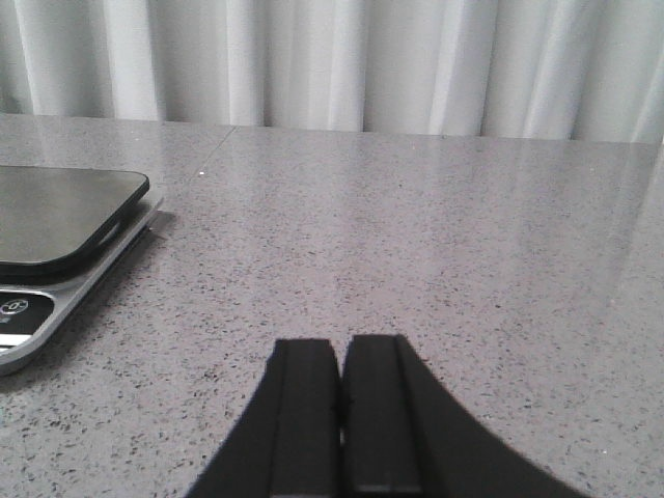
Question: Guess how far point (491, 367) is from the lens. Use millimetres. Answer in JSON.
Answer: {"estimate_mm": 253}

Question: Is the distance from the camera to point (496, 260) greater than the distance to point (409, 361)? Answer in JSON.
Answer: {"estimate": true}

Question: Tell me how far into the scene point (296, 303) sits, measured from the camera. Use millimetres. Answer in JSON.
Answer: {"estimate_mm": 297}

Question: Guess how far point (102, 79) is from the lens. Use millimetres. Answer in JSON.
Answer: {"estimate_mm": 690}

